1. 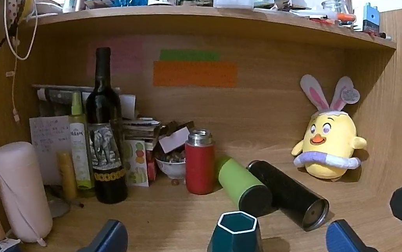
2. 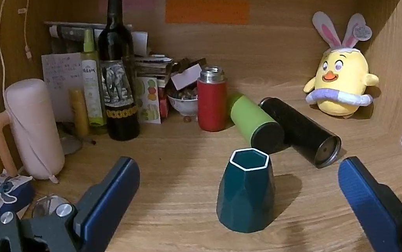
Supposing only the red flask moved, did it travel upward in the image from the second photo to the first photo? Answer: no
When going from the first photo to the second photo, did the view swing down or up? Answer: down
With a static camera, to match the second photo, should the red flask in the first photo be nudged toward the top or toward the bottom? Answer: toward the top
